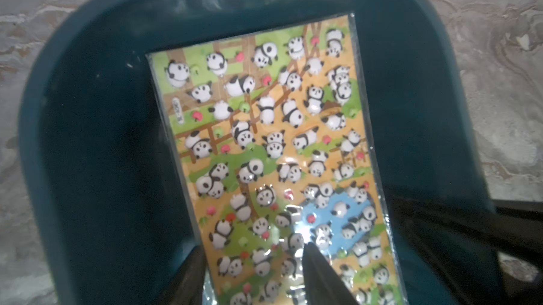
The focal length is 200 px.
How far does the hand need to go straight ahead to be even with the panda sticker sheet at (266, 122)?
24 mm.
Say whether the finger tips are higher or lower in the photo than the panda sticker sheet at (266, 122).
Lower.
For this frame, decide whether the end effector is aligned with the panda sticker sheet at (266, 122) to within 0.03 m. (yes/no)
No.
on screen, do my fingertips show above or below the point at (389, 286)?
Above.
